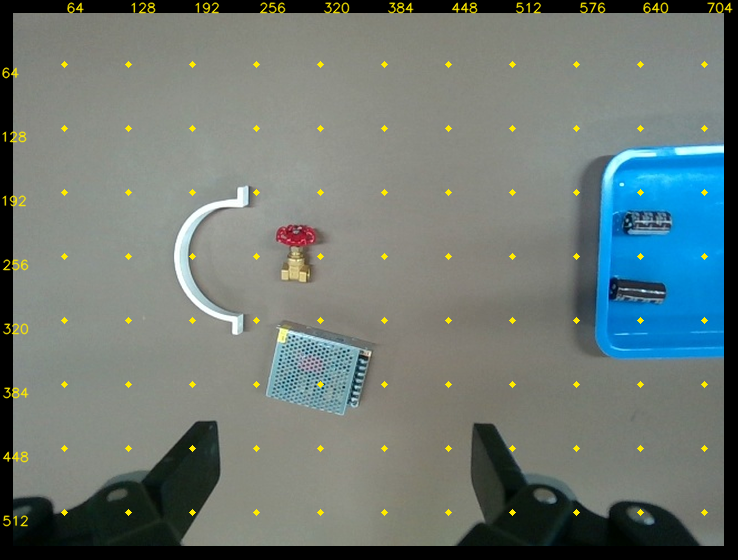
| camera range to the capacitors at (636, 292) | 0.541m |
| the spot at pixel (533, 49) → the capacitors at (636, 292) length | 0.331m |
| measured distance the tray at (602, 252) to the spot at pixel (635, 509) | 0.501m |
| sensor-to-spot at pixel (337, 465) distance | 0.633m |
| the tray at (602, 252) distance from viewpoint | 0.534m |
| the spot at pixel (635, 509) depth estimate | 0.097m |
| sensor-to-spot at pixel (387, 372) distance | 0.606m |
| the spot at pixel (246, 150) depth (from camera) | 0.567m |
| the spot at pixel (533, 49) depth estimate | 0.528m |
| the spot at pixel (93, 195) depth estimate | 0.587m |
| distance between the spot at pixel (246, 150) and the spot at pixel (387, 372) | 0.357m |
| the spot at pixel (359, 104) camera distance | 0.550m |
